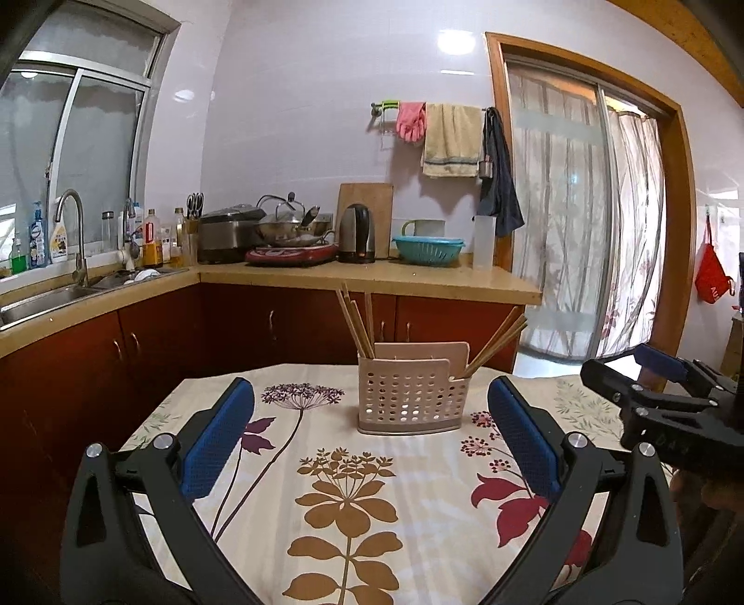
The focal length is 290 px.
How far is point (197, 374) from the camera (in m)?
0.904
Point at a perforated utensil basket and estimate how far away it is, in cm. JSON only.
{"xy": [409, 393], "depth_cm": 42.2}
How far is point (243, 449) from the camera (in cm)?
37.7
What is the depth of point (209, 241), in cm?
103.3
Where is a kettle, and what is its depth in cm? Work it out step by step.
Location: (357, 225)
Edges: (339, 233), (374, 233)
Span in pixels = 374 − 339 = 35 px
Real span ≈ 13.7 cm
Distance = focal length × real span ÷ span in pixels = 290 × 13.7 ÷ 35 = 113.5 cm
